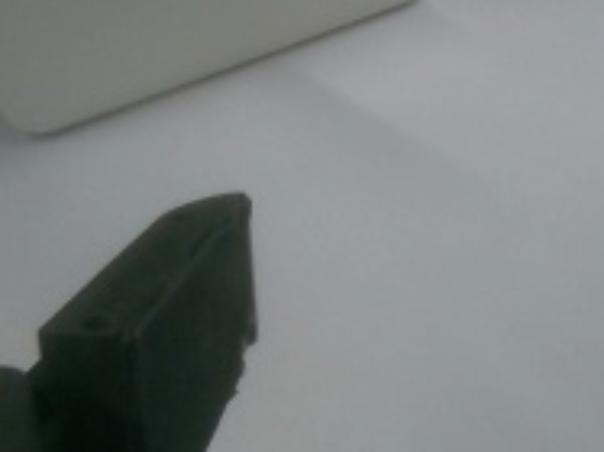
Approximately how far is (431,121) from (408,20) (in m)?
0.12

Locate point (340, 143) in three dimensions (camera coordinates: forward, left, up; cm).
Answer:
(34.1, -1.9, 4.0)

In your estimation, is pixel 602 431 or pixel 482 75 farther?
pixel 482 75

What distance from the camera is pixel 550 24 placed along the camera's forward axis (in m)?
0.41

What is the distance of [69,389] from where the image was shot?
0.07 m

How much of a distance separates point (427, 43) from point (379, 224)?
16.8 centimetres

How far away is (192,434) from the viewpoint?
3.18 inches

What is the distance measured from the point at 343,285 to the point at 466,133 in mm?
112

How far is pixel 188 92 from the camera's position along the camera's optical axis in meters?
0.40

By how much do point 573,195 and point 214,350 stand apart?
0.23 meters

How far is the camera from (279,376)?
240 millimetres

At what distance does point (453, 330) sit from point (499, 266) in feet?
0.12

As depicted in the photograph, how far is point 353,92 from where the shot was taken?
1.237ft

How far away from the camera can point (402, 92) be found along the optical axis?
0.37 meters

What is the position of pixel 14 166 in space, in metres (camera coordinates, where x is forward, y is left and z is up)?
(0.366, 0.134, 0.029)

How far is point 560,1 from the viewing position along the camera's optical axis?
1.418 ft

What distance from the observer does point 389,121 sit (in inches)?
13.78

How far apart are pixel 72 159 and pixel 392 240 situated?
0.556 ft

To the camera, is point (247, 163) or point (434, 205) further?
point (247, 163)

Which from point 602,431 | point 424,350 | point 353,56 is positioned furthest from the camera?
point 353,56

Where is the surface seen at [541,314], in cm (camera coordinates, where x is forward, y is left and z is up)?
(23.8, -8.4, -3.2)

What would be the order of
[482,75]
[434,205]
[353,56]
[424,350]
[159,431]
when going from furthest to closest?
[353,56] > [482,75] > [434,205] > [424,350] > [159,431]

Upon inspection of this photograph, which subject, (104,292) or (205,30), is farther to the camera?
(205,30)
